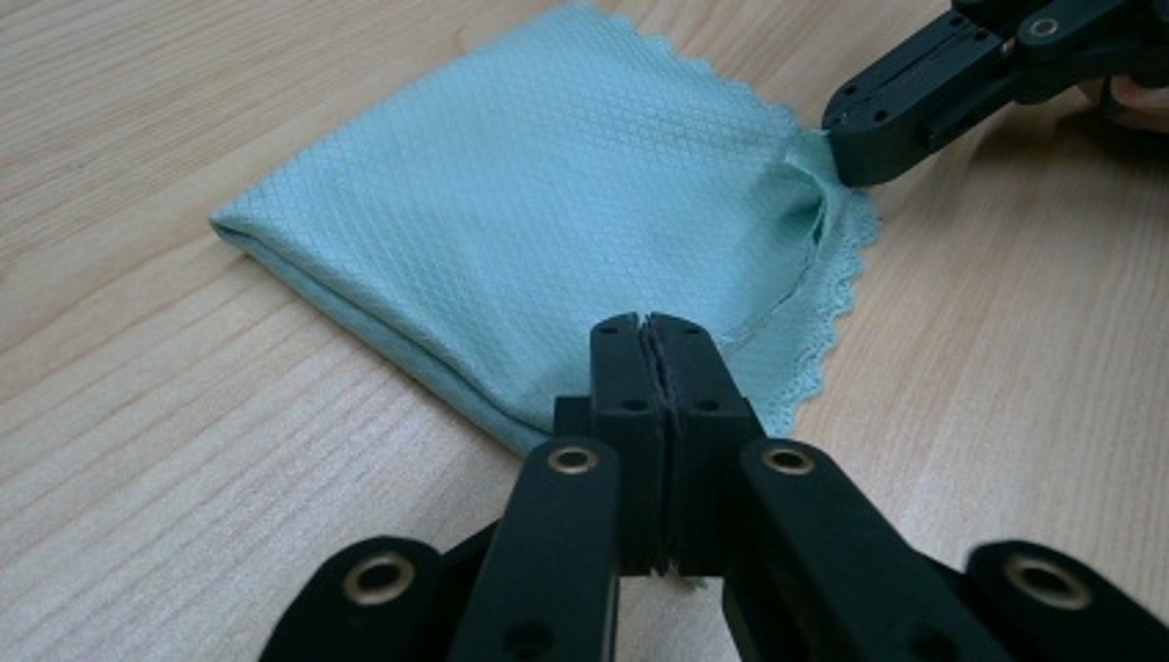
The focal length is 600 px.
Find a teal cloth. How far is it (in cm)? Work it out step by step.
Pixel: (577, 186)
Endpoints: (397, 95), (809, 396)
Size in pixels = sqrt((809 - 397)**2 + (396 - 95)**2) = 510 px
Real size ~ 11.7 cm
Distance = focal length * real size / size in pixels = 600 * 11.7 / 510 = 13.8 cm
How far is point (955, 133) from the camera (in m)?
0.144
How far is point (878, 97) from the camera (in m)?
0.146
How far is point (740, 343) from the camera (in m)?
0.129
